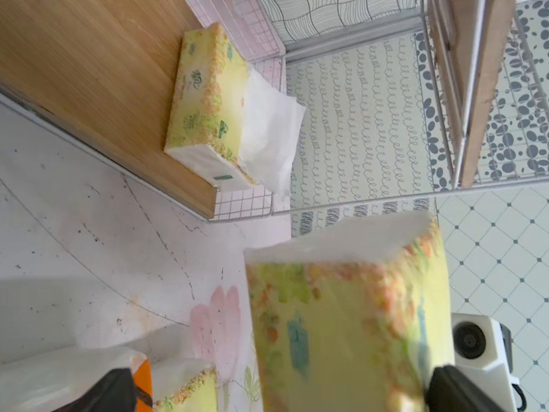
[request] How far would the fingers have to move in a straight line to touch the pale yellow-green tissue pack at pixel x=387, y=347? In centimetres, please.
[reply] 3.5
